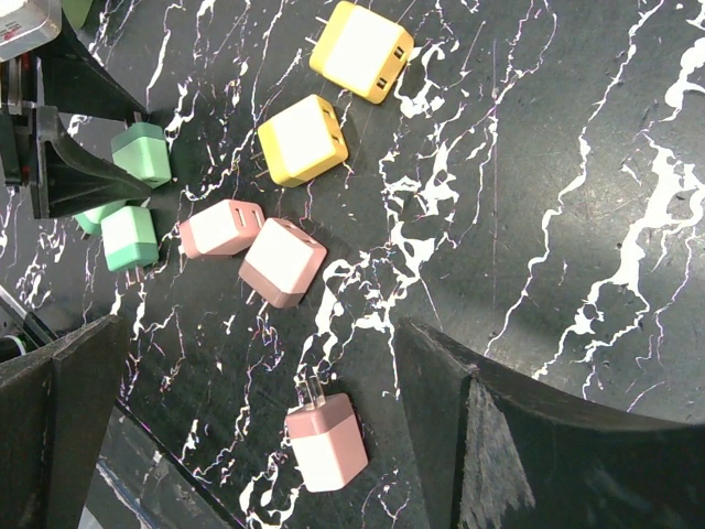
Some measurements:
**If a zoomed-in crop is centered on the yellow plug seen at column 365, row 46 and I want it on the green cube-shaped plastic plug seen at column 131, row 245 instead, which way do I slide the crop, left or right?
[A] right
[B] left**
B

**To widen the gap between the yellow plug seen at column 365, row 46 and the green cube-shaped plastic plug seen at column 131, row 245 by moving only the yellow plug seen at column 365, row 46, should it be shoved left or right in the image?
[A] left
[B] right**
B

**If a radar at the camera scanned the scene, which of the yellow plug seen at column 365, row 46 or the green cube-shaped plastic plug seen at column 131, row 245 would give the shorter echo delay?
[A] the yellow plug
[B] the green cube-shaped plastic plug**
A

